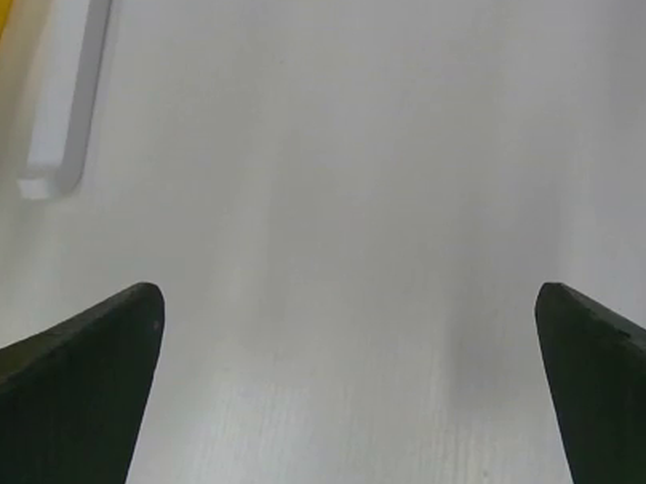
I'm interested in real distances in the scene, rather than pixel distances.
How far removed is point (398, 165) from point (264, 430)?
16.2 centimetres

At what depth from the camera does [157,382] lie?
379mm

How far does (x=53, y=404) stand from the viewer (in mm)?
100

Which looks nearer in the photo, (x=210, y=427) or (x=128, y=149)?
(x=210, y=427)

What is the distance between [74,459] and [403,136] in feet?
0.878

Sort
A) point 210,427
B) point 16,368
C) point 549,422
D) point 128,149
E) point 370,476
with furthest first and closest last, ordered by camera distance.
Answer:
point 128,149
point 210,427
point 370,476
point 549,422
point 16,368

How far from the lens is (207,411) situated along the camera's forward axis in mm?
363

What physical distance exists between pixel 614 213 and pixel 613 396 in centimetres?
21.3

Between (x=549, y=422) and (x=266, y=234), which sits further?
(x=266, y=234)

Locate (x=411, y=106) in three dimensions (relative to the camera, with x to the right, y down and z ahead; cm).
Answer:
(5.0, -7.6, 34.4)

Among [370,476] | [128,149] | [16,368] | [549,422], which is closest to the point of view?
[16,368]

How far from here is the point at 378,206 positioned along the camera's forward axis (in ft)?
1.122

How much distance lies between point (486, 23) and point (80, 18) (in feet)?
0.896

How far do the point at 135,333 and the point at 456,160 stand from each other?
0.233m

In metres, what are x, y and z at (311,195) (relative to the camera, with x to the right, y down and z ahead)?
(-0.006, -0.027, 0.359)

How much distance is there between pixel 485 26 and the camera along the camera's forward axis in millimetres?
334

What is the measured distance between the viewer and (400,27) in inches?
13.96

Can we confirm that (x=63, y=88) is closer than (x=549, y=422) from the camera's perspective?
No

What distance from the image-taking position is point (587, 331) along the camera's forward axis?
0.117m

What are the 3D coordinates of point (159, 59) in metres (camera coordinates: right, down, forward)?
(-0.109, -0.122, 0.421)

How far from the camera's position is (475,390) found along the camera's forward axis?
0.306 metres

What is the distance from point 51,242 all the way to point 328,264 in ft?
0.661

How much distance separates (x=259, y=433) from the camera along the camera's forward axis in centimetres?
34.8
